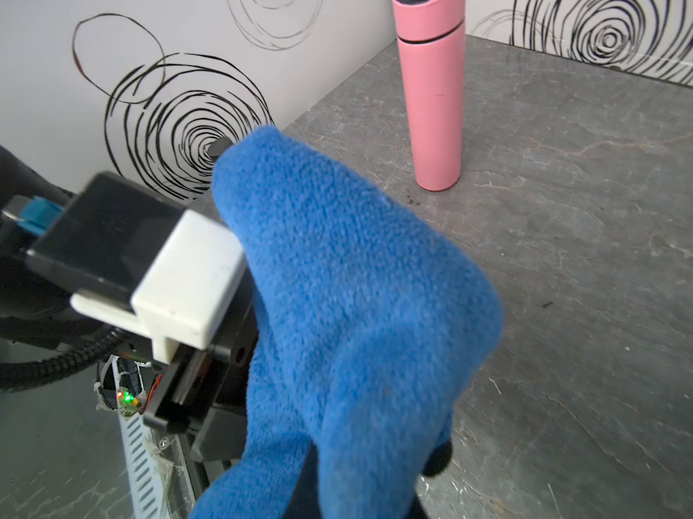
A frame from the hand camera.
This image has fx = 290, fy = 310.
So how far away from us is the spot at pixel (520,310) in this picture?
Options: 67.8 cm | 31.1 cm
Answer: 31.1 cm
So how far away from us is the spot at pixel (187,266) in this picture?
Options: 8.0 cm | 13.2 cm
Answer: 8.0 cm
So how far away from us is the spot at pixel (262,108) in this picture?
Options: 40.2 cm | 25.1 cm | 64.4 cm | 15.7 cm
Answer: 64.4 cm
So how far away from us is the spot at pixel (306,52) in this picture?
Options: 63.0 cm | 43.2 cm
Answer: 63.0 cm
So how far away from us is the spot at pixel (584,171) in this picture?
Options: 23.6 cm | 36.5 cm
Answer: 36.5 cm
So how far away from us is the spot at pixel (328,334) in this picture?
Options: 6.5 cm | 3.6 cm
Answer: 6.5 cm
